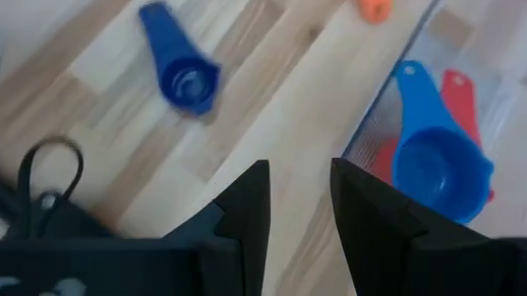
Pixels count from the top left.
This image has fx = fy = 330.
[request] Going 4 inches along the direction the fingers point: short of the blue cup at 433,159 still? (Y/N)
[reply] Y
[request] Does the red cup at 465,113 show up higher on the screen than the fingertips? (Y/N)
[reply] Y
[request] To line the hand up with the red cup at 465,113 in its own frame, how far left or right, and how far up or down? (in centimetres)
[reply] 15.9 centimetres right, 3.9 centimetres down
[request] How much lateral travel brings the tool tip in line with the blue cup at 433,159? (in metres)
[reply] 0.143 metres right
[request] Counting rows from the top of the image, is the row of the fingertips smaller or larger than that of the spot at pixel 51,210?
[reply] smaller
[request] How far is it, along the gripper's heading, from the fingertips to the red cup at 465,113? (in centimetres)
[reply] around 17.2 centimetres
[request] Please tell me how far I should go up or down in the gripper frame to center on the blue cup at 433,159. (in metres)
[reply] 0.087 metres down
